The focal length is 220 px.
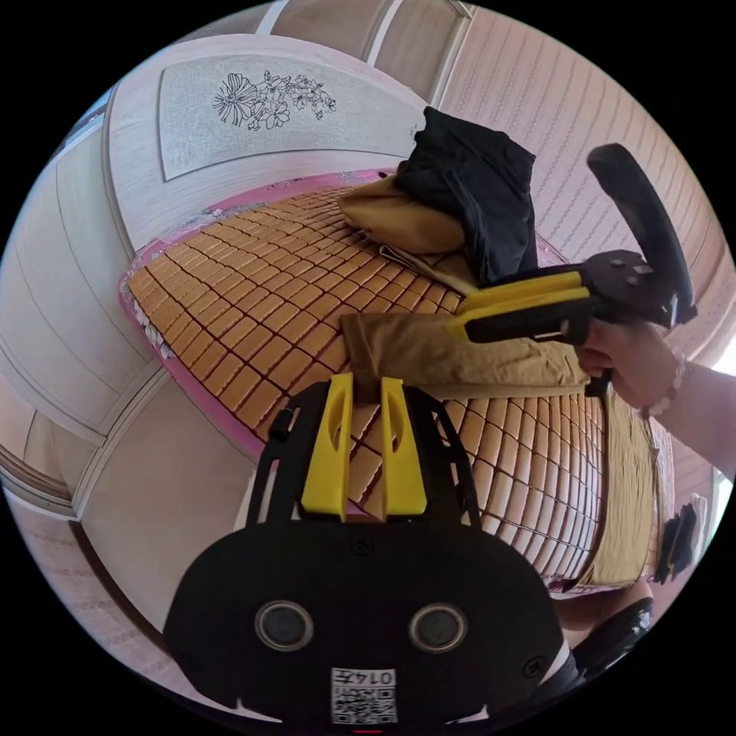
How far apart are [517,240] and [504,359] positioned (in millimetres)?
211

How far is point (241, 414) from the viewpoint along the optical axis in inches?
6.11

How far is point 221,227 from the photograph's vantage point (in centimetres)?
28.1

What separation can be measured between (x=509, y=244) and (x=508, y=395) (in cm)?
23.6

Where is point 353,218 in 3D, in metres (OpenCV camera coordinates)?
(-0.029, -0.252, 0.291)

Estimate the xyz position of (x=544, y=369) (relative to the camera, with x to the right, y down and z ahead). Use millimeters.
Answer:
(266, -12, 270)

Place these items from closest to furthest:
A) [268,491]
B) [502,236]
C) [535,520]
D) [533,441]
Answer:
[268,491] < [535,520] < [533,441] < [502,236]

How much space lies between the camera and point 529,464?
19.1cm

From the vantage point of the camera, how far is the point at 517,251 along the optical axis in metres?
0.272

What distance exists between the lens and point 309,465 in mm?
72

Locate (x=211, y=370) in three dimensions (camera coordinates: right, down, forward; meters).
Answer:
(-0.146, -0.006, 0.165)

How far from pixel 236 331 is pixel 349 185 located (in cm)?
65.0

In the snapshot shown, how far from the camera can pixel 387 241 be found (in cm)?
28.4

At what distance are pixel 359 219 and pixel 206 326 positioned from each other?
26.5 cm

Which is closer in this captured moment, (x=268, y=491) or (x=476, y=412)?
(x=268, y=491)

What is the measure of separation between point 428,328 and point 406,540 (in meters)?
0.235

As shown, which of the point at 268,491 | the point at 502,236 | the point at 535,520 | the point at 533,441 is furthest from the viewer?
the point at 502,236

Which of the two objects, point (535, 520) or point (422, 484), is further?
point (535, 520)

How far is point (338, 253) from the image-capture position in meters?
0.295

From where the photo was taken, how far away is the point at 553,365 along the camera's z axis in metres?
0.281

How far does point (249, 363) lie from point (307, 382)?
0.058 metres

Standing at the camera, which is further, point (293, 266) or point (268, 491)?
point (293, 266)

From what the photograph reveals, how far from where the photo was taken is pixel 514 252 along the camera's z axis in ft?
0.888
